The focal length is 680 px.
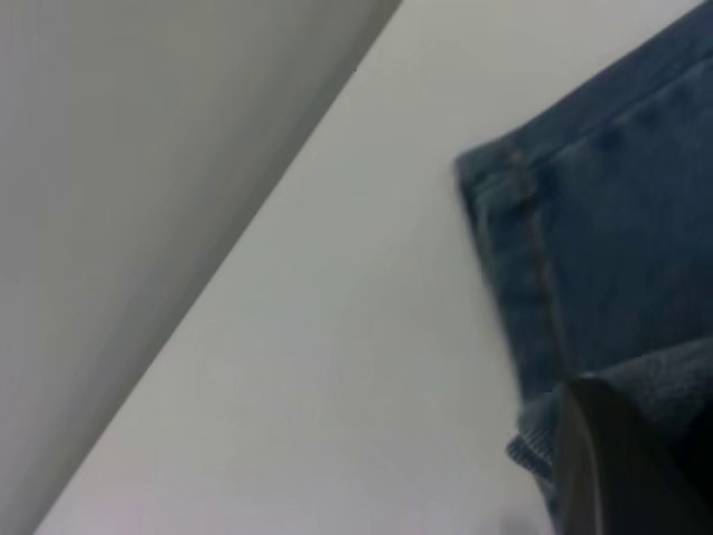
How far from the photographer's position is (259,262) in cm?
28.5

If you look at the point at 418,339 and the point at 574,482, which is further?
the point at 418,339

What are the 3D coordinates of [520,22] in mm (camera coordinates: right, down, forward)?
(53, -86, 233)

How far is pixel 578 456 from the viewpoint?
0.112m

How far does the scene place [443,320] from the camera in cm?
22.2

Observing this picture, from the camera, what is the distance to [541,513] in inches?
7.46

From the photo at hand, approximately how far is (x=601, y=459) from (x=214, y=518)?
0.649ft

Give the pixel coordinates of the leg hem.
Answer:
[507,178]

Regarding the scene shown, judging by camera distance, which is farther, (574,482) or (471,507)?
(471,507)

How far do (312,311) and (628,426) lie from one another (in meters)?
0.164

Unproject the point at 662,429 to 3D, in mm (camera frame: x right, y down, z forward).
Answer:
(46, 24, 107)

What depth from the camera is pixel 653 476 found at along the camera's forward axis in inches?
3.69

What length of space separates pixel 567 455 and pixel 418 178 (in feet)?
0.461

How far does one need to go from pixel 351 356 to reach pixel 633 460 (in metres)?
0.151

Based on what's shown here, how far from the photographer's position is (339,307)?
251 mm

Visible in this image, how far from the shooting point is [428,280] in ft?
0.754

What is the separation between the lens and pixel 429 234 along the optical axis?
0.235 meters
